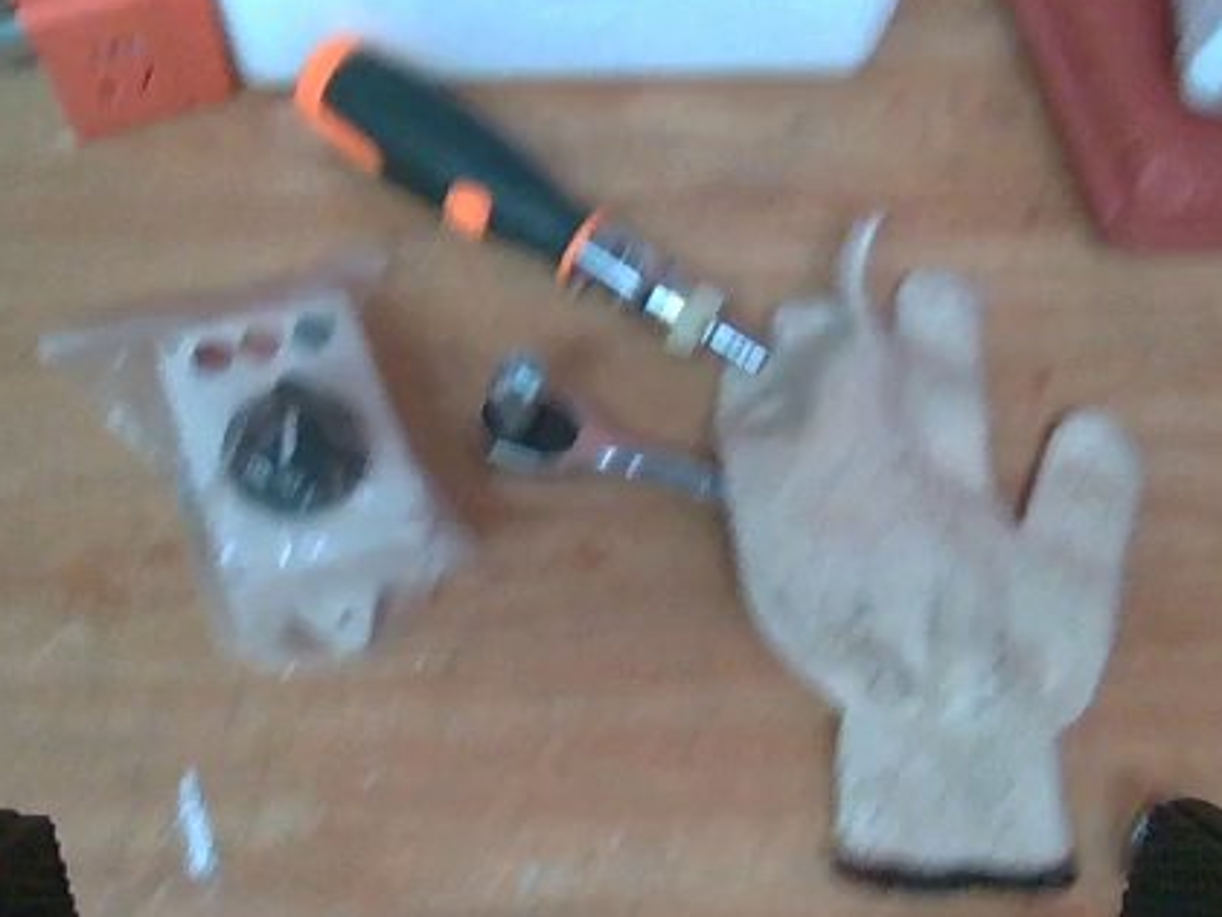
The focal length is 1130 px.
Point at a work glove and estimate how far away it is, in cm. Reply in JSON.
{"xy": [932, 551], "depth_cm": 32.9}
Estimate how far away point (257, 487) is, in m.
0.294
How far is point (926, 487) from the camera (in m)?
0.341
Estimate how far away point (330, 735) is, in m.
0.317
